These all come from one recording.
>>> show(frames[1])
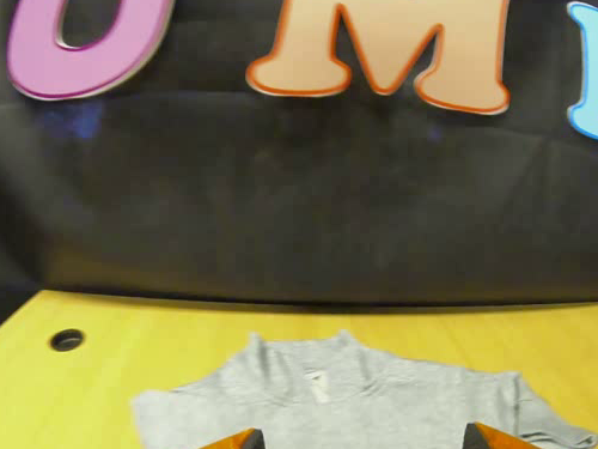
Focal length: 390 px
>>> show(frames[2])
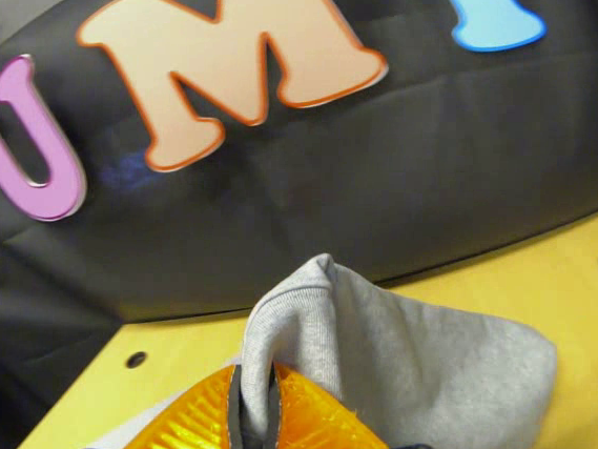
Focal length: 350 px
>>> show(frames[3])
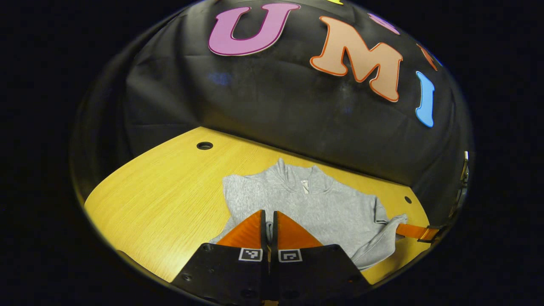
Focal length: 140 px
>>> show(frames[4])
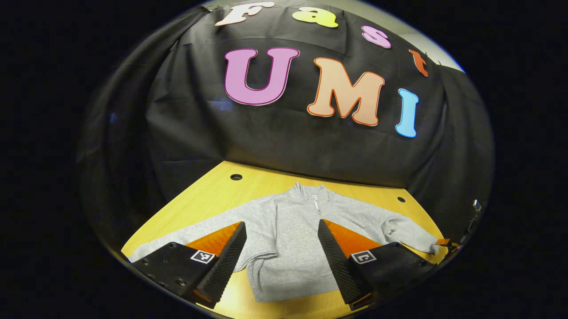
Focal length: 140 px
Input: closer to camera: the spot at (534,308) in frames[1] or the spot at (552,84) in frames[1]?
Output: The spot at (552,84) in frames[1] is closest.
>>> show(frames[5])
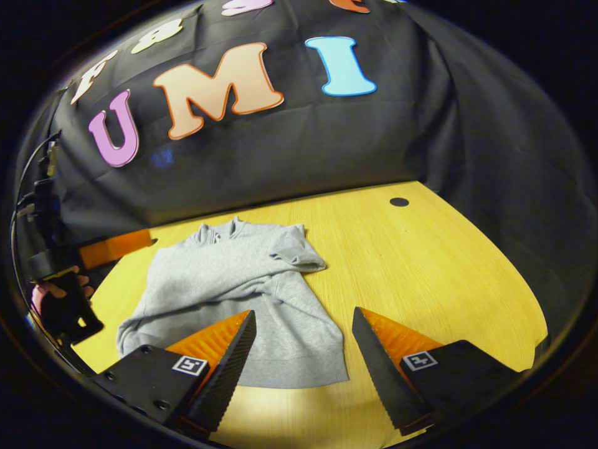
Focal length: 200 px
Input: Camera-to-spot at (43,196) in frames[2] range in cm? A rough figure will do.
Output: Looks like 47 centimeters.
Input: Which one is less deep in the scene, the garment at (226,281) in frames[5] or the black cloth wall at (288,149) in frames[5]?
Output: That's the garment.
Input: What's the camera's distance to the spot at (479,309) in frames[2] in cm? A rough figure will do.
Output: Roughly 41 centimeters from the viewpoint.
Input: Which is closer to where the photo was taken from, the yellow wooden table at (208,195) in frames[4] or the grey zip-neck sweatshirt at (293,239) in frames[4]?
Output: It looks like the grey zip-neck sweatshirt is nearer.
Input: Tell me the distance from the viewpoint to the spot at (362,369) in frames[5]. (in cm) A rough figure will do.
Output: 18 centimeters or so.
